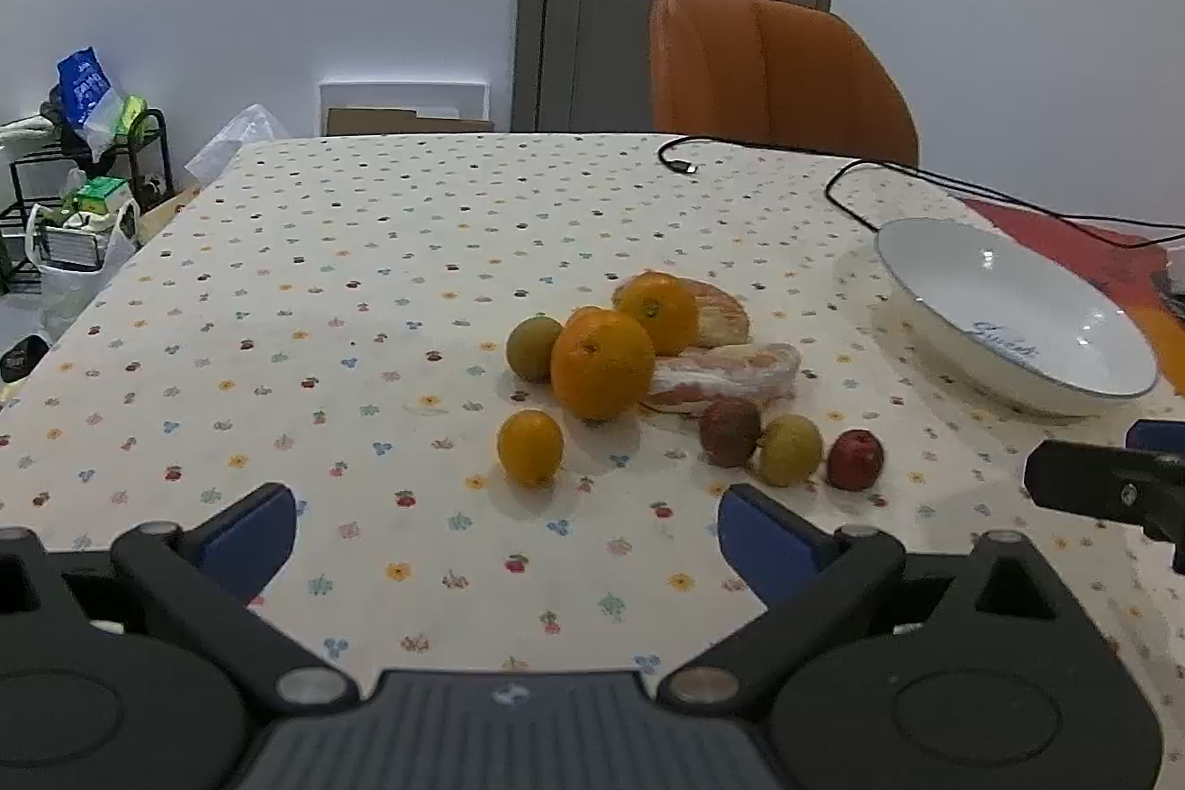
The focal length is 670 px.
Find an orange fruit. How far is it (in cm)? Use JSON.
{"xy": [604, 358], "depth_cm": 25.2}
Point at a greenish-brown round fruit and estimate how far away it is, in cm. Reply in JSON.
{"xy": [529, 345], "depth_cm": 28.3}
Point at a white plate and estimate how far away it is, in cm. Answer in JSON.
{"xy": [1035, 333], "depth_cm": 34.4}
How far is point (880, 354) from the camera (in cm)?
32.0
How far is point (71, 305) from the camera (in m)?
1.462
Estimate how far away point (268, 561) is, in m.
0.122
